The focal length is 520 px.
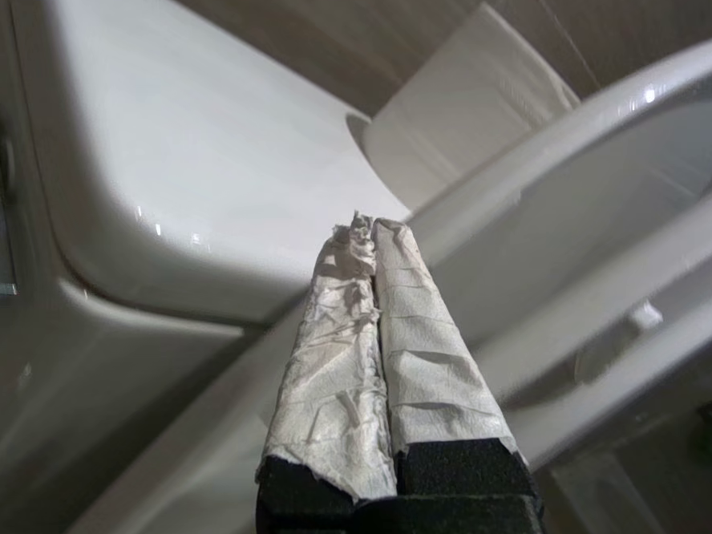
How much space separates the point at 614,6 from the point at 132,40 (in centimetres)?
57.6

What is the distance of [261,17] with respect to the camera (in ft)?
1.34

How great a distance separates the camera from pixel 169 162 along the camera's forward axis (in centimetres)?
16.8

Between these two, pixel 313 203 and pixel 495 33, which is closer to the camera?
pixel 313 203

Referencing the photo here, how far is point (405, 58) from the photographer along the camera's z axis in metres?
0.52

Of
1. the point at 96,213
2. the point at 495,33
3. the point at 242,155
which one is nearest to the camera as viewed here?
the point at 96,213

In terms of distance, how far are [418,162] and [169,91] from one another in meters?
0.17

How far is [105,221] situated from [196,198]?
0.03 metres

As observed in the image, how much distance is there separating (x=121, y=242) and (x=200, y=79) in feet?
0.38

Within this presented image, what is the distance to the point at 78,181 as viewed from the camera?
0.501 ft

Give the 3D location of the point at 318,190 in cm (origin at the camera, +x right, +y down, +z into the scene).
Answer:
(-1.8, -3.7, 24.7)

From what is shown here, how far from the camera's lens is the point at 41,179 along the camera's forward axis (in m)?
0.17

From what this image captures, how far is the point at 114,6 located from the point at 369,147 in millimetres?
162

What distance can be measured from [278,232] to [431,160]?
0.16 m

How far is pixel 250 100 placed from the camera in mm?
266

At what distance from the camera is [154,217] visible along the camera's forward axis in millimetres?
153

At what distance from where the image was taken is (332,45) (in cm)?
46.5

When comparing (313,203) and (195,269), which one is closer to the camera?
(195,269)

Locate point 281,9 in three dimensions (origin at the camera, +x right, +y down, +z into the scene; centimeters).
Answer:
(-6.0, -20.8, 41.3)

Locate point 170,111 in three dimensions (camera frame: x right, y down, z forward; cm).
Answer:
(-7.1, -6.0, 19.3)

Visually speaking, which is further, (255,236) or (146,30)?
(146,30)

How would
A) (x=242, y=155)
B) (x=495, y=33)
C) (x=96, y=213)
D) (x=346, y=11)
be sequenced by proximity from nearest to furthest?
(x=96, y=213), (x=242, y=155), (x=495, y=33), (x=346, y=11)

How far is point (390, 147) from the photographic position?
32.2cm
